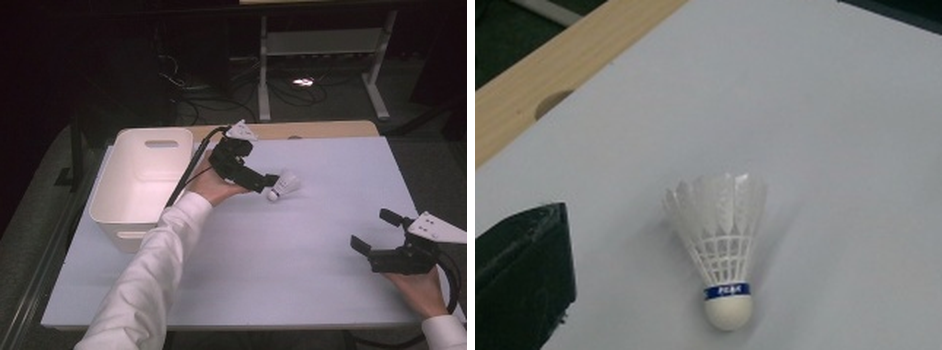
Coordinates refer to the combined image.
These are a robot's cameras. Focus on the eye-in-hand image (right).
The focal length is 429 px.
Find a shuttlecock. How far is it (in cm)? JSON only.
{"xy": [720, 254], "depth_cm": 23.4}
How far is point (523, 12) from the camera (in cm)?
164.0
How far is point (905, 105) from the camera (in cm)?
35.3
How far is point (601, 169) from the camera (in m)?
0.32
